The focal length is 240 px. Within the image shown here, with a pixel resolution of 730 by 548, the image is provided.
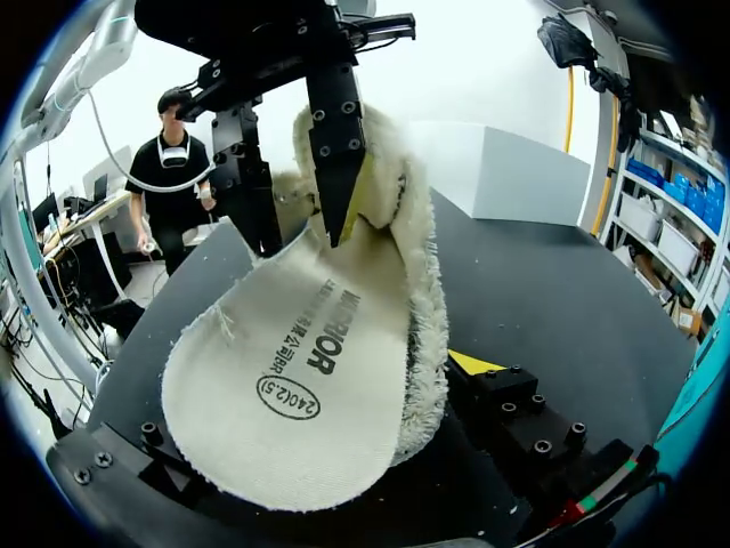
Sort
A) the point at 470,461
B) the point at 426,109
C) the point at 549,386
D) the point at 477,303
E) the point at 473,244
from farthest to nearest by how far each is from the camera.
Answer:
the point at 426,109 > the point at 473,244 > the point at 477,303 > the point at 549,386 > the point at 470,461

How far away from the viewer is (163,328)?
0.451 ft

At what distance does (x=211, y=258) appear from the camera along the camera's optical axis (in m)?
0.225

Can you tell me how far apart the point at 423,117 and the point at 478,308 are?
1413mm

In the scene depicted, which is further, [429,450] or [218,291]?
[218,291]

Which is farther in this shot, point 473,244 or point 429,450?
point 473,244

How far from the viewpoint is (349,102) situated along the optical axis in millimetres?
81

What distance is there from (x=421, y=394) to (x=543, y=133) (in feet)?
6.520

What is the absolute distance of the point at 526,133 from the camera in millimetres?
1207

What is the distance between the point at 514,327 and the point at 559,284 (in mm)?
106

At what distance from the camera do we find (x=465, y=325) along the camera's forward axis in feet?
0.517

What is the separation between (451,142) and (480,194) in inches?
4.81

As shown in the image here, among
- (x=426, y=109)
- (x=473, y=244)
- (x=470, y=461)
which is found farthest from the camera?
(x=426, y=109)

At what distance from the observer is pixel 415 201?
11.3 centimetres

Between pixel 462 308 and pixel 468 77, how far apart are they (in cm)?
158.6

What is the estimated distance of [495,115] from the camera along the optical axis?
1.163 m

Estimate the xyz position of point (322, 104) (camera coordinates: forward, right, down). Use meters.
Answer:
(0.083, -0.019, -0.070)

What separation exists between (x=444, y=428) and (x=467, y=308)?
9.7cm

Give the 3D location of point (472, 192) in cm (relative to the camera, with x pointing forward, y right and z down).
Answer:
(31.9, 15.6, -11.6)

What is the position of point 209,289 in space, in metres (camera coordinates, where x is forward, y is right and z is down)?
(0.181, -0.140, 0.016)

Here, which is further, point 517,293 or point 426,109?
point 426,109

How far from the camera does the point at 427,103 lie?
1143mm

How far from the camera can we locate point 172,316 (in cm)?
14.9
